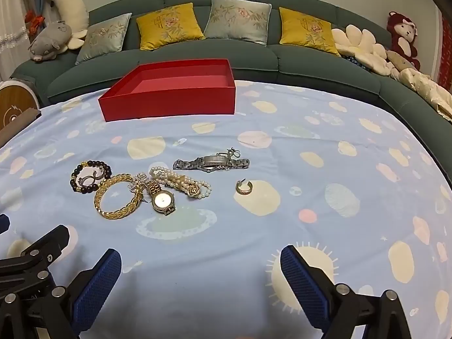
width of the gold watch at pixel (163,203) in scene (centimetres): 2
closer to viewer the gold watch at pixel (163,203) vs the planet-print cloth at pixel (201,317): planet-print cloth
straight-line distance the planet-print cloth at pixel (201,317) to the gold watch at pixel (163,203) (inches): 4
